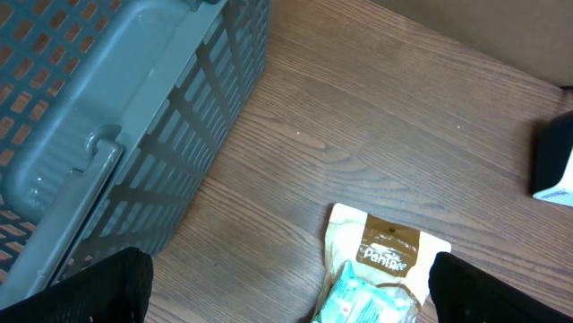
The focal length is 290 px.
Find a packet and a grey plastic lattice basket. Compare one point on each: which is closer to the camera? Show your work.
Packet: at (380, 252), depth ≈ 35.0 cm
Grey plastic lattice basket: at (130, 75), depth ≈ 41.9 cm
Compare the depths: 35.0 < 41.9
Closer to the camera: packet
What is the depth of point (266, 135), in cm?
42.6
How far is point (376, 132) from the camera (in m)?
0.429
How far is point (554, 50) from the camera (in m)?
0.400
